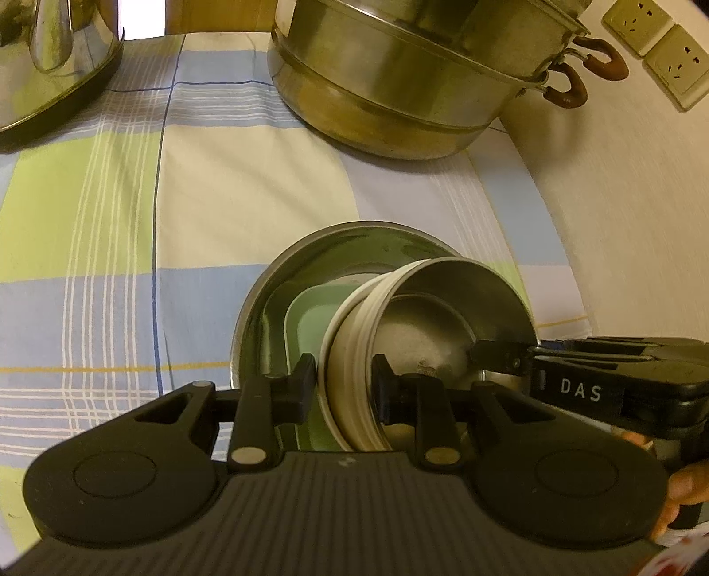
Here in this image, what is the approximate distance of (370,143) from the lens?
0.897 feet

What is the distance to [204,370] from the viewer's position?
197 millimetres

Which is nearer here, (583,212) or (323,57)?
(323,57)

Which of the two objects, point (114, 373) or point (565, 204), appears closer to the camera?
point (114, 373)

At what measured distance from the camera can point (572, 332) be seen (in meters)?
0.318

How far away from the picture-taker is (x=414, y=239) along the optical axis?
0.244 metres

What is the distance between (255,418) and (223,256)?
0.579 feet

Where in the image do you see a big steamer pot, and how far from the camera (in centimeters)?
(399, 79), 21.1 centimeters

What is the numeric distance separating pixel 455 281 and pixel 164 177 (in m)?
0.237

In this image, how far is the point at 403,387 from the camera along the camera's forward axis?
0.333 ft

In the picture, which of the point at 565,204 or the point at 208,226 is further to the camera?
the point at 565,204

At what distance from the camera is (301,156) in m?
0.282

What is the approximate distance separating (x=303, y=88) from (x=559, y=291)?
35.2 centimetres

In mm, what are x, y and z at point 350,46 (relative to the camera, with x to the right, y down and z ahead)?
(4, -170, 197)

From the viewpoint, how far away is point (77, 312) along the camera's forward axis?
178 millimetres

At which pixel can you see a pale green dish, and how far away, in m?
[309,310], 0.226 m

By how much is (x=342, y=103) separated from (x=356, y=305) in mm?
185

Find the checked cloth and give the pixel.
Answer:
(111, 231)

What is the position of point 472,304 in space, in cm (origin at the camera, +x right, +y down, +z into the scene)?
(7.3, 1.4, 18.1)

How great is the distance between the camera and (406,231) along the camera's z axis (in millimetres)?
243
